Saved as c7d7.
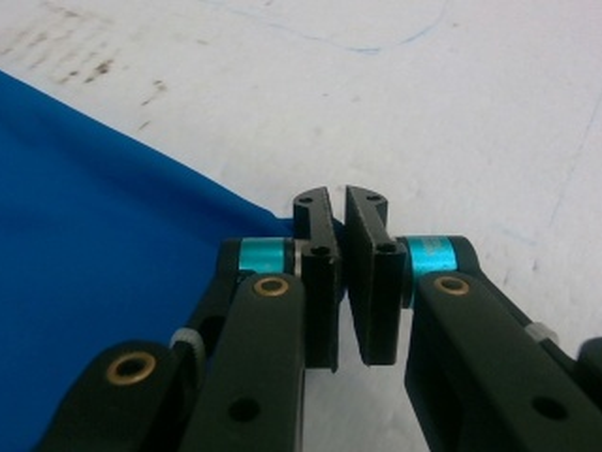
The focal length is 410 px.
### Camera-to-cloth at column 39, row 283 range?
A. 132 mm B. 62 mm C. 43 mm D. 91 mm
A

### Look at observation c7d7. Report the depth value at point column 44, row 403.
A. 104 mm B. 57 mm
A

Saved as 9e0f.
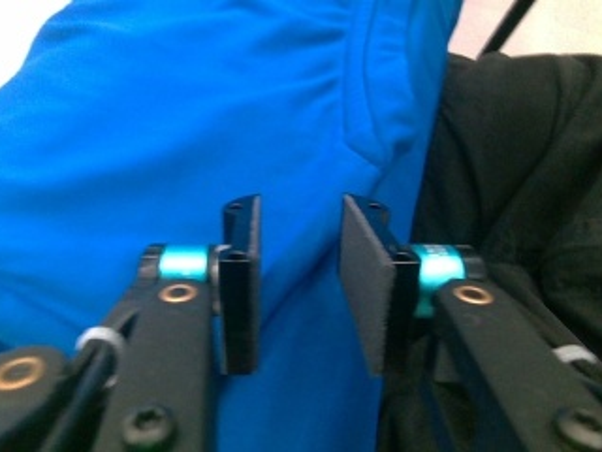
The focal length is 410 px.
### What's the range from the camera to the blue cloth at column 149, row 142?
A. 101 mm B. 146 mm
B

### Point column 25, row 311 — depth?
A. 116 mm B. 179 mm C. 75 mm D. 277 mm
A

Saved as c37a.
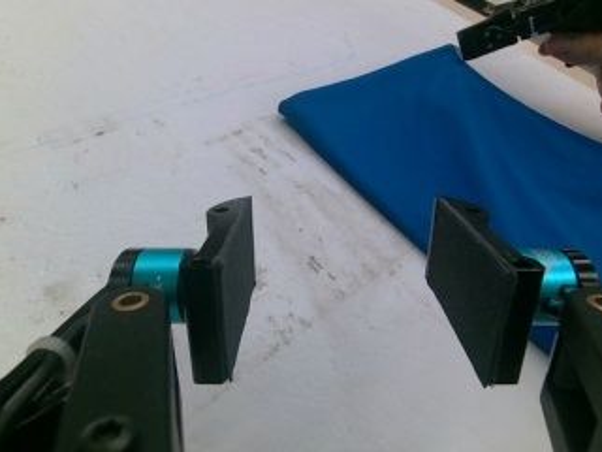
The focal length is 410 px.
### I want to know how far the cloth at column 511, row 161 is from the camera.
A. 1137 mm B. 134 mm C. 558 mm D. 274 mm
D

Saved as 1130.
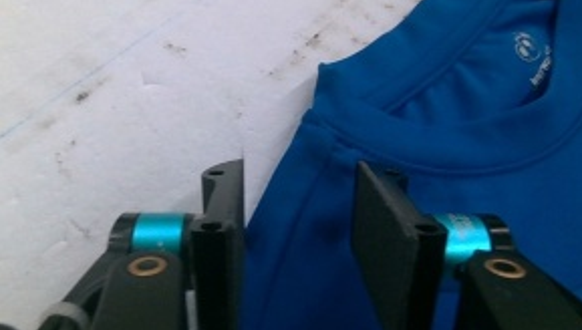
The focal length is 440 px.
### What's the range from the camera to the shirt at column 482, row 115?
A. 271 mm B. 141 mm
B

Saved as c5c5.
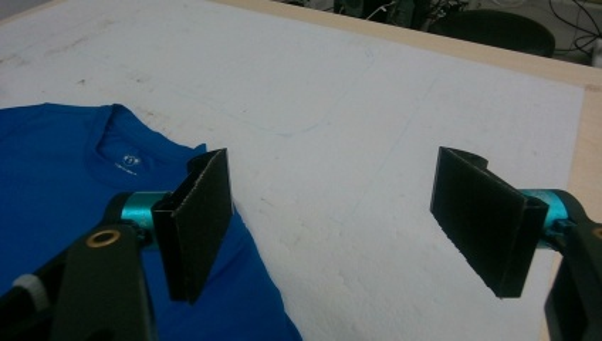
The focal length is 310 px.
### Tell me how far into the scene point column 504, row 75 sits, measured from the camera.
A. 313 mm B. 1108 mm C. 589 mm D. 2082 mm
A

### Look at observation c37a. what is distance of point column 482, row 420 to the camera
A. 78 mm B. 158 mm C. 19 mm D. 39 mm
B

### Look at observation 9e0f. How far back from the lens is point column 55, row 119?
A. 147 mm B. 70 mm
A

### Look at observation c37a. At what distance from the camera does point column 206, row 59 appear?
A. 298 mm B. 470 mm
A

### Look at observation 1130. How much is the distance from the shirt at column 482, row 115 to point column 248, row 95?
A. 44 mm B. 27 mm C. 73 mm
C

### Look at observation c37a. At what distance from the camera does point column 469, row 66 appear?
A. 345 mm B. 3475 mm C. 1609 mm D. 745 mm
A

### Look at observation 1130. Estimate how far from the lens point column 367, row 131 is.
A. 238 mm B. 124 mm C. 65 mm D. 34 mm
B

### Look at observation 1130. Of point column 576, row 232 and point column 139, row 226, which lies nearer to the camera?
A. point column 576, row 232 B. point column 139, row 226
B

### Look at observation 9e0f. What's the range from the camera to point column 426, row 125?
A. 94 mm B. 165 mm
B

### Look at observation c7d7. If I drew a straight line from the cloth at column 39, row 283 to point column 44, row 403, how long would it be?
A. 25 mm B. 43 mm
B

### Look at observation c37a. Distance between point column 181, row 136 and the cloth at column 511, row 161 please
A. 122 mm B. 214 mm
B

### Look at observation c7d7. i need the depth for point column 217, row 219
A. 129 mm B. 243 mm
A

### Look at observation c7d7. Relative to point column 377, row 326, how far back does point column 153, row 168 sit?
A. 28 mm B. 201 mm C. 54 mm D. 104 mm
C

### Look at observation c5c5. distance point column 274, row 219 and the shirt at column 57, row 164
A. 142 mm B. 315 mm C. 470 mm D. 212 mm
D

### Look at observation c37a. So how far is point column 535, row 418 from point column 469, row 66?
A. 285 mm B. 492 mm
A

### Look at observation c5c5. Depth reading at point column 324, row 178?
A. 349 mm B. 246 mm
B

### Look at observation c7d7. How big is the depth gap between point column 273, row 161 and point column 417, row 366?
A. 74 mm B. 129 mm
A

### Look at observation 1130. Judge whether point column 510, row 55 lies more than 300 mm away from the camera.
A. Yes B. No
B

